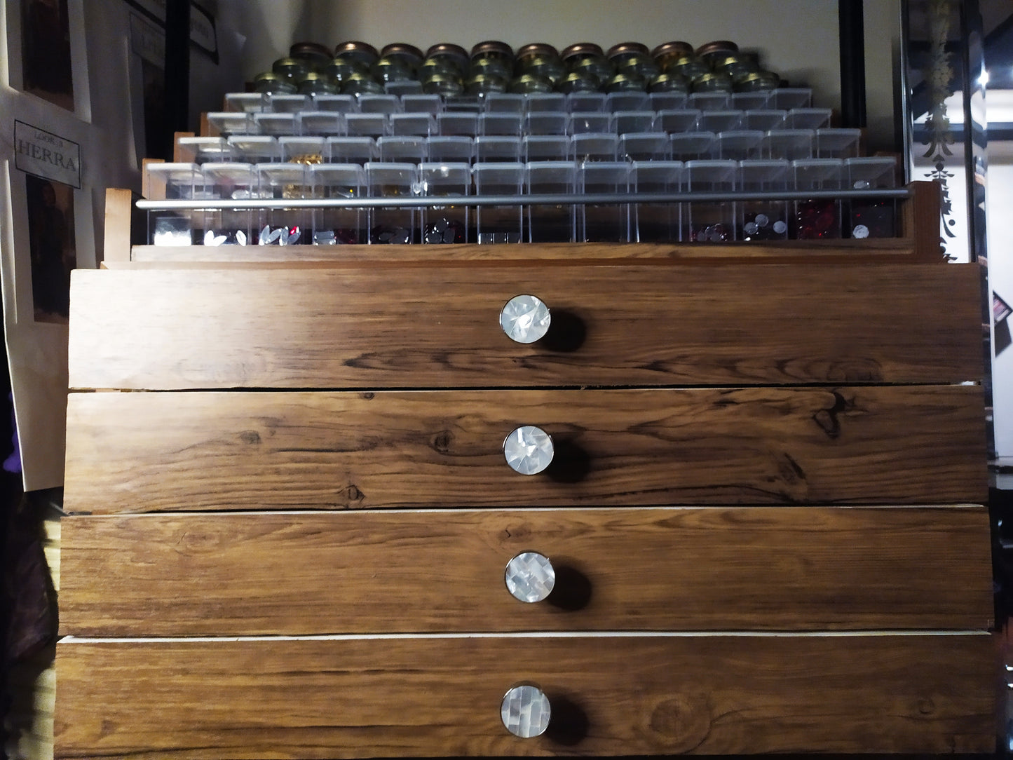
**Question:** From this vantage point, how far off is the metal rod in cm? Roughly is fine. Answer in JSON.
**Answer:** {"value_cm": 48}

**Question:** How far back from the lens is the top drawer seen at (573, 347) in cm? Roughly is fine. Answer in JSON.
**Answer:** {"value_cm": 45}

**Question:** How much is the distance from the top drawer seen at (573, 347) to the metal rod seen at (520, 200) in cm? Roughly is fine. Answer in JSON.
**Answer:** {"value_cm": 10}

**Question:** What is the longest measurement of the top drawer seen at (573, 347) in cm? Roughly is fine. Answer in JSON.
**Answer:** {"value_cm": 54}

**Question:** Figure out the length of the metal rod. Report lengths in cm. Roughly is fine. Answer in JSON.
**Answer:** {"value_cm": 49}

